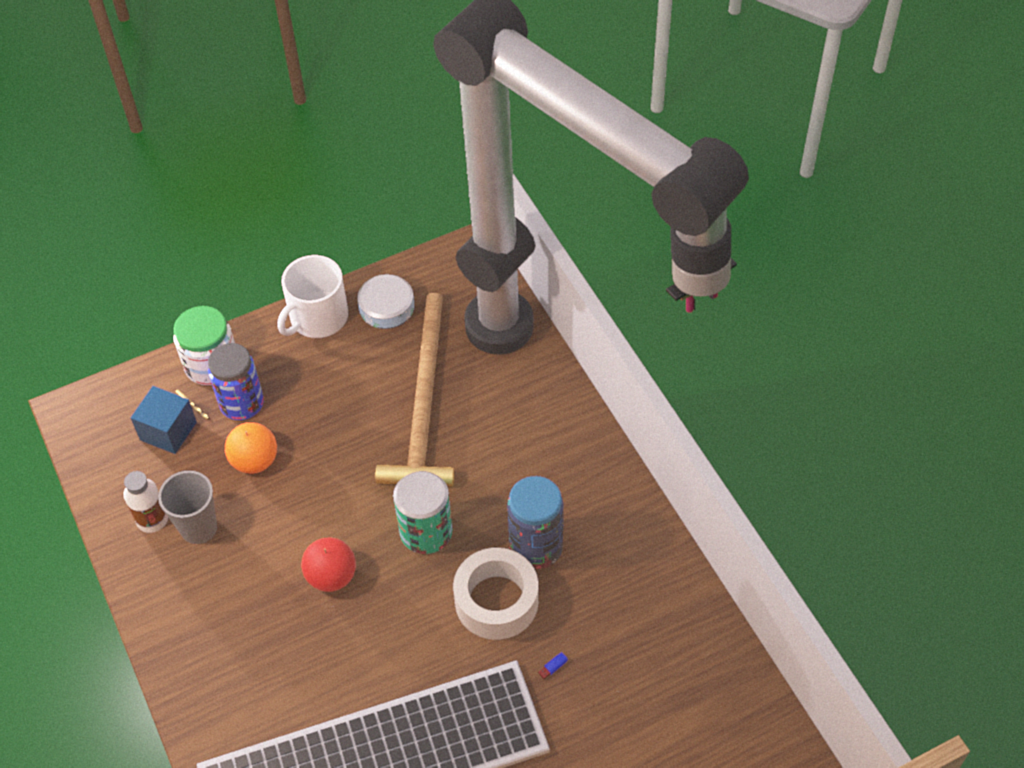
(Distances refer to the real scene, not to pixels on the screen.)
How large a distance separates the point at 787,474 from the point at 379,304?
100.9cm

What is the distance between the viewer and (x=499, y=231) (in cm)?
212.6

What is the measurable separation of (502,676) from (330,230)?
1.551 meters

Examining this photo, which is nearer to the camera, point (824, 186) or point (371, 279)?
point (371, 279)

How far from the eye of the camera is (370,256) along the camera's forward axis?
329.8 cm

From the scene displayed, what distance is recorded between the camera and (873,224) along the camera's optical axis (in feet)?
10.882

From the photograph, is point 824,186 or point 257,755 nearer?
point 257,755

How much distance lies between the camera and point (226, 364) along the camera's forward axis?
2.192 meters

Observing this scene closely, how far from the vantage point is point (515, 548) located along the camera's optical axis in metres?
2.097

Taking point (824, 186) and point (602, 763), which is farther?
point (824, 186)

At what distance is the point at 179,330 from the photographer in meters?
2.249

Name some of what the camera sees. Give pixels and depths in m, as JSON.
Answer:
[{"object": "hammer", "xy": [421, 404], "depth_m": 2.254}, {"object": "can", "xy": [386, 301], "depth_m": 2.351}]

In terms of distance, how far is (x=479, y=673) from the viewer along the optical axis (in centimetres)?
202.6

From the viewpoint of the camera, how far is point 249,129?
3516 millimetres

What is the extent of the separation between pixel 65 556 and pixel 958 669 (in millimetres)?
1661

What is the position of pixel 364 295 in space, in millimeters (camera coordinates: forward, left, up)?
(2358, 227, 136)

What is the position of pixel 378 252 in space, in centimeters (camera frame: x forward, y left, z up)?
(330.3, 28.8, 28.3)

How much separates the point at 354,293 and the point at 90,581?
0.880m
